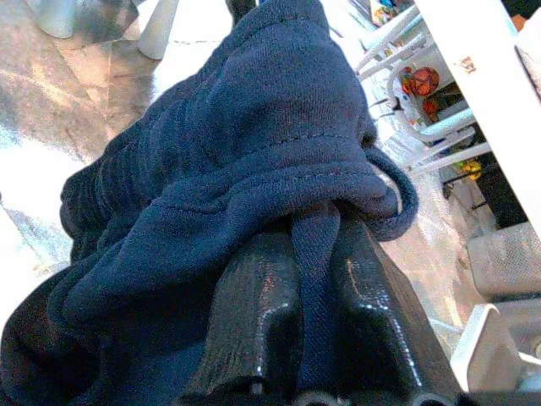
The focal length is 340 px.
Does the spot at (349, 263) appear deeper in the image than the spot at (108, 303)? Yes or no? no
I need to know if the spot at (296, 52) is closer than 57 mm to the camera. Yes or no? no
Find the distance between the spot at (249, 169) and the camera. 81 mm
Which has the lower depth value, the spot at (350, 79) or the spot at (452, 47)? the spot at (350, 79)
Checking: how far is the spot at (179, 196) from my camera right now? 91 mm
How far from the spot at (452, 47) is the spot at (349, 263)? 669 mm
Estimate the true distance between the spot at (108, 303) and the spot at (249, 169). 56 mm
